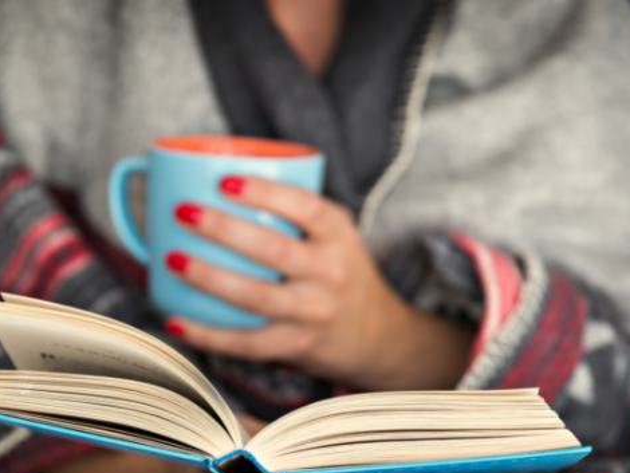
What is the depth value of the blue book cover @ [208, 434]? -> ~42.1 centimetres.
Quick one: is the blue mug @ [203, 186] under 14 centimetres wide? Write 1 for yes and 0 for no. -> 1
